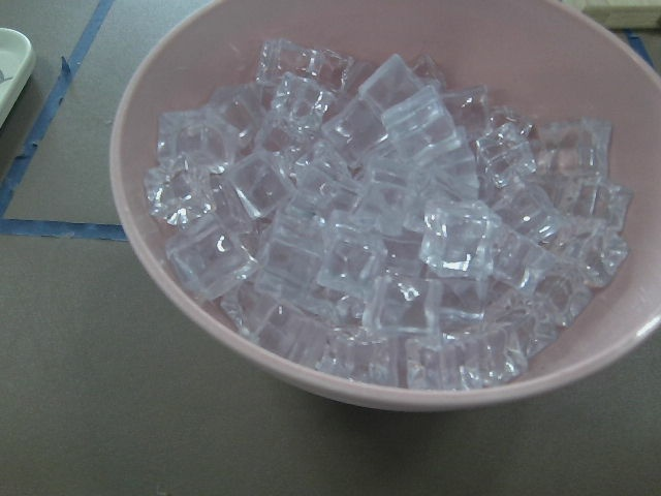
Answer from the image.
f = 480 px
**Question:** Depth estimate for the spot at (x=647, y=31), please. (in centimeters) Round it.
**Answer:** 36 cm

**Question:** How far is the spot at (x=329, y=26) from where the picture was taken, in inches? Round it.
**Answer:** 9 in

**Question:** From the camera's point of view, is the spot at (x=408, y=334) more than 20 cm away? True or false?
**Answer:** False

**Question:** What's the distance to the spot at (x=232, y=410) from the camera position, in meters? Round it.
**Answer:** 0.21 m

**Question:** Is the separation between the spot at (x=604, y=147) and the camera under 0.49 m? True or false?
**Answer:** True

